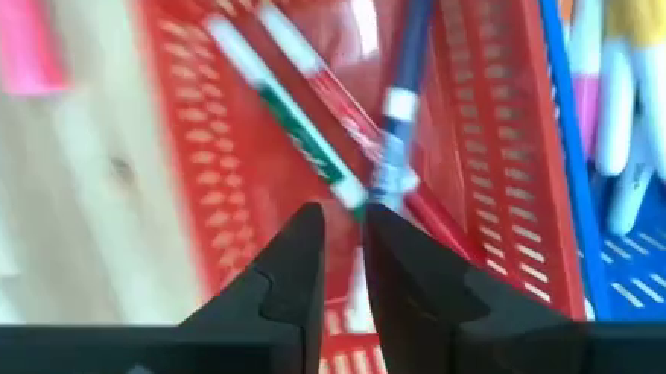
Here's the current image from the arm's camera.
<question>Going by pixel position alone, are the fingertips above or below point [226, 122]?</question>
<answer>below</answer>
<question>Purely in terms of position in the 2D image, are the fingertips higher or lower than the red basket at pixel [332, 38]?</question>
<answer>lower</answer>
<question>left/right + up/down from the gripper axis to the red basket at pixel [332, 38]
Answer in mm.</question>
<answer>4 right; 22 up</answer>
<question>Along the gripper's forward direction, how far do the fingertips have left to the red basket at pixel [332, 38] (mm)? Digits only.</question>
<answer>101</answer>
